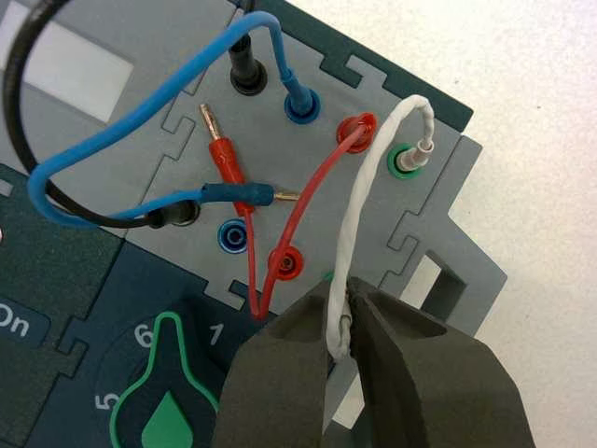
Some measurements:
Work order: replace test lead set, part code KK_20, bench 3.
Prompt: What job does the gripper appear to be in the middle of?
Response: Handling plug-in cables

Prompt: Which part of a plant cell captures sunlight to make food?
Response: The chloroplast

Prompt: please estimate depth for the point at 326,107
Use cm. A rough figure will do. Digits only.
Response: 15

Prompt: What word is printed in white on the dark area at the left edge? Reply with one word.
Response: On

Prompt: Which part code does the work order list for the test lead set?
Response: KK_20

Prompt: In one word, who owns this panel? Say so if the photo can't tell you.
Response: Unknown

